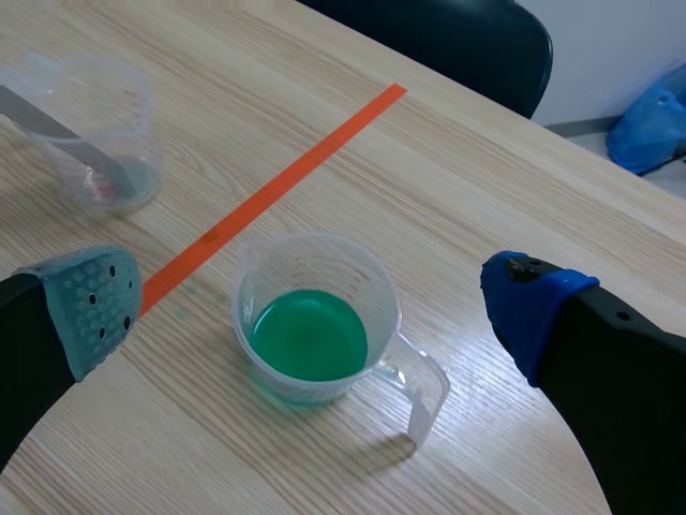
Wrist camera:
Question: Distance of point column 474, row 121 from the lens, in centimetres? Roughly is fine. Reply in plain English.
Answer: Relative to the camera, point column 474, row 121 sits at a depth of 49 cm.

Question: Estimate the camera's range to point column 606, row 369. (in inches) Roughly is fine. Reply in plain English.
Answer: Seen from the camera, point column 606, row 369 lies at a depth of 3 in.

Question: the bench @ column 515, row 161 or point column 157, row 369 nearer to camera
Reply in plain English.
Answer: Of the bench @ column 515, row 161 and point column 157, row 369, nearest the camera position is point column 157, row 369.

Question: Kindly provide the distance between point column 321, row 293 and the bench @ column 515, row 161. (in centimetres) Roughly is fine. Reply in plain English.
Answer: The segment joining point column 321, row 293 and the bench @ column 515, row 161 has a length of 29 cm.

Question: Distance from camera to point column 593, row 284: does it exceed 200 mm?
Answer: No

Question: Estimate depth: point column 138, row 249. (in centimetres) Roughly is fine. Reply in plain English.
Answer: In this image, the depth of point column 138, row 249 is roughly 33 cm.

